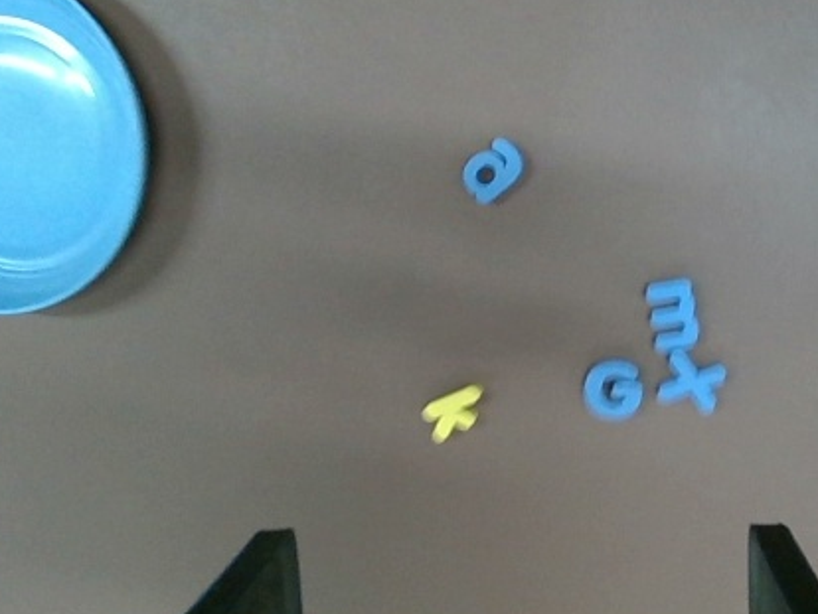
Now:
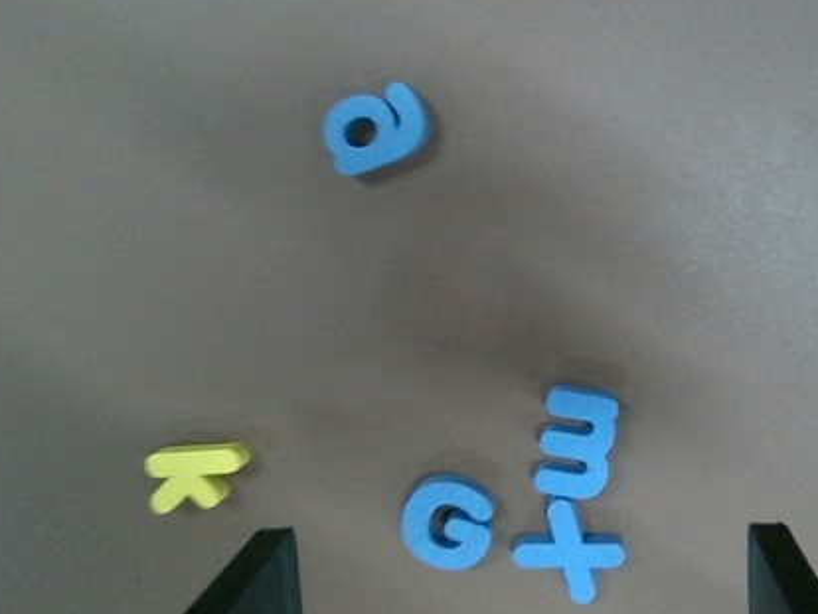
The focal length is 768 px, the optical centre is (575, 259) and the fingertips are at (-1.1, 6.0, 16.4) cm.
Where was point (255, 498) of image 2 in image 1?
[494, 414]
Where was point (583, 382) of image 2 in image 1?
[666, 275]
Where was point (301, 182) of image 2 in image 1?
[460, 217]
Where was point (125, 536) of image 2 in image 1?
[424, 463]
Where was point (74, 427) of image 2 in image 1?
[373, 409]
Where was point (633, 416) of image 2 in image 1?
[703, 286]
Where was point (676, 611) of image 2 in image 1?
[769, 396]
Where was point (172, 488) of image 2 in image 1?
[444, 423]
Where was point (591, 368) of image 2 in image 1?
[668, 265]
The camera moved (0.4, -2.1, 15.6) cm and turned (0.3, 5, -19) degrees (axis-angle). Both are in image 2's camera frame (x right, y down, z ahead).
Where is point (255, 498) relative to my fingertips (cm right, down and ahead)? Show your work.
Same point in image 1: (494, 414)
Lens distortion: small
With the camera's turn undone = (494, 414) rotated by (-0.3, -5, 19) degrees = (379, 374)
Parallax in x = 379 - 255 = 124 px
Pixels from centre = 379 - 575 = -196 px
Depth = (focal length · move right - pixels from centre · move ahead) / parallax = (768 · 0.4 - (-196) · 15.6) / 124 = (307.2 - (-3057.6)) / 124 = 3364.8 / 124 = 27.1 cm
Right of the camera ≈ -11.4 cm
Down from the camera ≈ 8.6 cm
Offset = (right, down, depth) - fingertips = (-11.4, 8.6, 27.1) - (-1.1, 6.0, 16.4) = (-10.3, 2.6, 10.7) cm
If I closed now, would that point be between the fingertips? no
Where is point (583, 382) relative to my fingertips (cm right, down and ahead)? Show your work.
Same point in image 1: (666, 275)
Lens distortion: small
With the camera's turn undone = (666, 275) rotated by (-0.3, -5, 19) degrees = (589, 296)
Parallax in y = 296 - 382 = -86 px
Pixels from centre = 296 - 259 = 37 px
Depth = (focal length · move down - pixels from centre · move ahead) / parallax = (768 · (-2.1) - 37 · 15.6) / (-86) = (-1612.8 - 577.2) / (-86) = -2190 / (-86) = 25.5 cm
Right of the camera = (x - centre x) · depth / focal length = (583 - 575) · 25.5 / 768 = 0.3 cm
Down from the camera = (y - centre y) · depth / focal length = (382 - 259) · 25.5 / 768 = 4.1 cm
Offset = (right, down, depth) - fingertips = (0.3, 4.1, 25.5) - (-1.1, 6.0, 16.4) = (1.4, -1.9, 9.1) cm
If I closed now, would that point be between the fingertips? no
